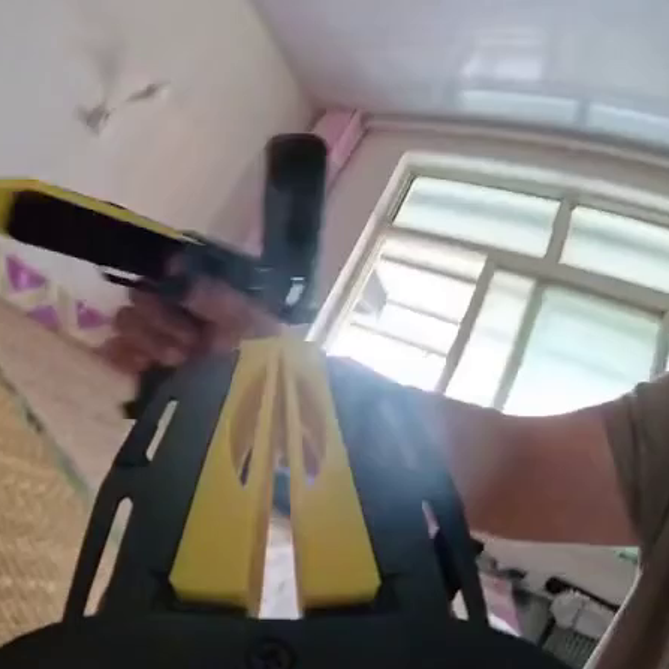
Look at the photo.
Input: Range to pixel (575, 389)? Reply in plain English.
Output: By my estimate, pixel (575, 389) is 2.16 m from the camera.
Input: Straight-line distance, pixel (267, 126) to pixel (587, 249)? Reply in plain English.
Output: Measured point to point, pixel (267, 126) and pixel (587, 249) are 2.40 m apart.
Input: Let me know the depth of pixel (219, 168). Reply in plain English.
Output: The distance from the camera to pixel (219, 168) is 2.70 m.
